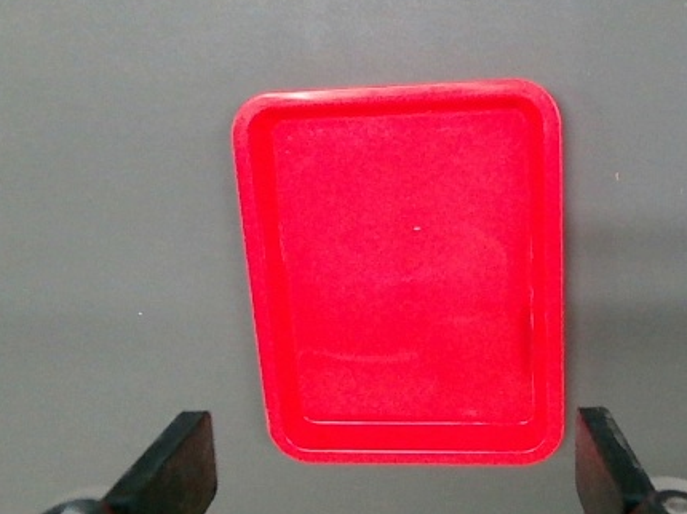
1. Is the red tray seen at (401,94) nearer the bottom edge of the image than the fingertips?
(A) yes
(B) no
B
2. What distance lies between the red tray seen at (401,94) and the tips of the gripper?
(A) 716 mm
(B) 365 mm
B
